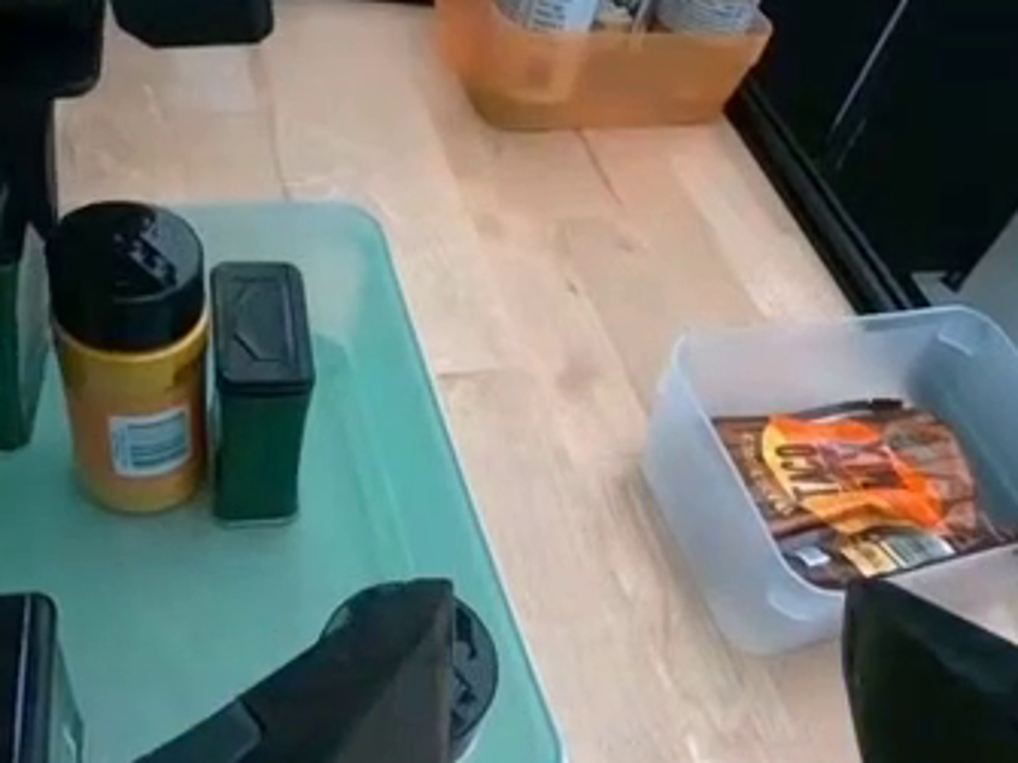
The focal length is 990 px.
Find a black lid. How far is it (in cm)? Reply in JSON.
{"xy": [129, 253], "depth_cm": 29.1}
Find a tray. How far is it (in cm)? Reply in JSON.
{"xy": [196, 600], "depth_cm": 34.9}
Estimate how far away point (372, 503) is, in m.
0.393
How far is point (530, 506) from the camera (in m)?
0.415
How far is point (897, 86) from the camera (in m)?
1.616
